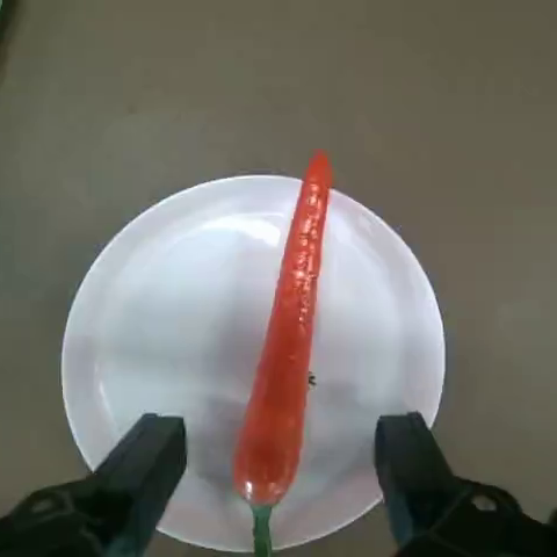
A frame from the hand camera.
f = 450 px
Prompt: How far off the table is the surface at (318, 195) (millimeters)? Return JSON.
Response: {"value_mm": 28}

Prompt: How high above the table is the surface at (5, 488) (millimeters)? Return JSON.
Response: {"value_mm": 0}

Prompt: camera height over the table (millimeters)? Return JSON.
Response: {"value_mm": 234}

